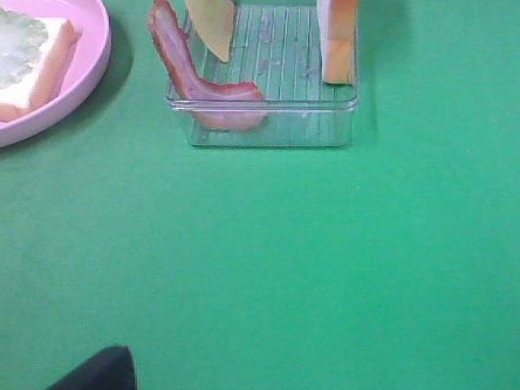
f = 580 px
[INFO] the red-brown toy bacon strip lateral offset from the gripper axis: 104 millimeters left
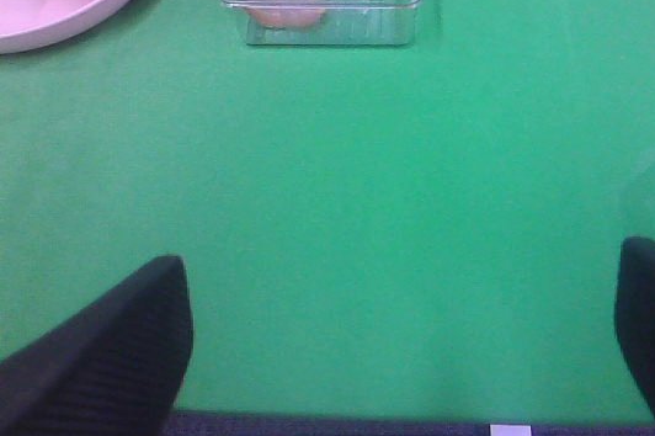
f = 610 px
[INFO] the plate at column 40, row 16 lateral offset from the gripper axis: 246 millimeters left
